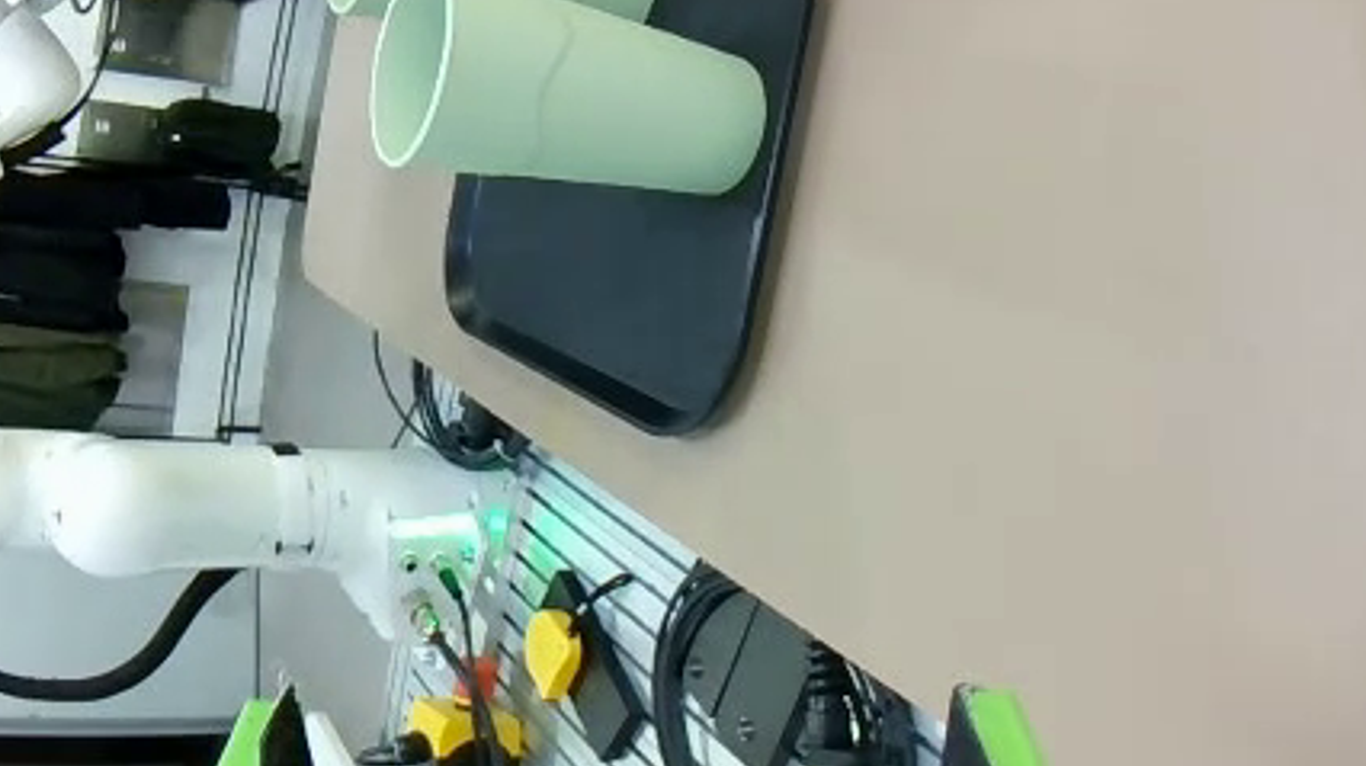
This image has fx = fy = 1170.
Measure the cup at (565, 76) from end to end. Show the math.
Real size ≈ 17.0 cm
Edge pixels: (378, 58), (761, 95)
Size in the image = √((761 - 378)² + (95 - 58)²) = 385 px
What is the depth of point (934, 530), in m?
0.41
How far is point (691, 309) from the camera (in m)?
0.56
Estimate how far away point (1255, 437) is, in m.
0.30
